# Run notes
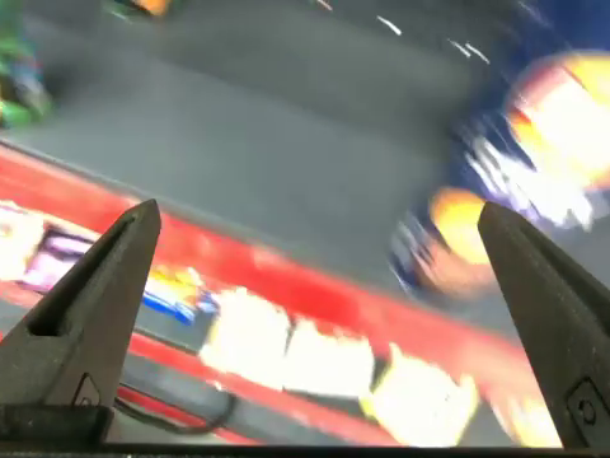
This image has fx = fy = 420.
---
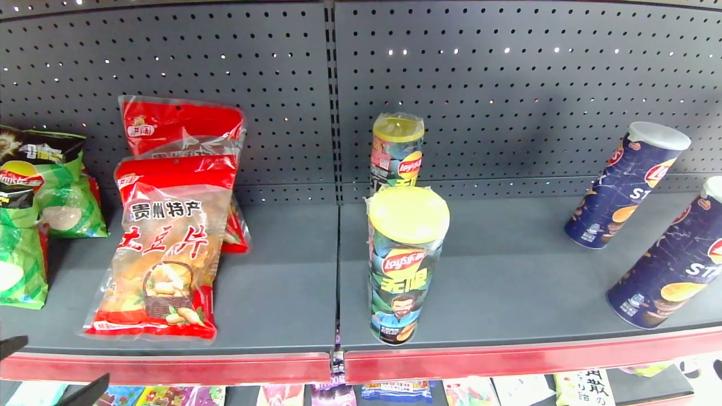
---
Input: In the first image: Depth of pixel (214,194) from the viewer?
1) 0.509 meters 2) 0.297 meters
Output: 2) 0.297 meters
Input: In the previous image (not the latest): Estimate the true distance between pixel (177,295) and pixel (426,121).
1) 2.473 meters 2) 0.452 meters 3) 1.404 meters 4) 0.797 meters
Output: 2) 0.452 meters
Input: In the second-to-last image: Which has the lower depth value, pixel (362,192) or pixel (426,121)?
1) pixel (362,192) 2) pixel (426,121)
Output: 1) pixel (362,192)
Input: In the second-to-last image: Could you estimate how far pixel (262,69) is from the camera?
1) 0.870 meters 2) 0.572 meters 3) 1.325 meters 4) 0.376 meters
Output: 4) 0.376 meters
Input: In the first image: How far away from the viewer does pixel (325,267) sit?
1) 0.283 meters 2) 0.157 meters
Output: 1) 0.283 meters
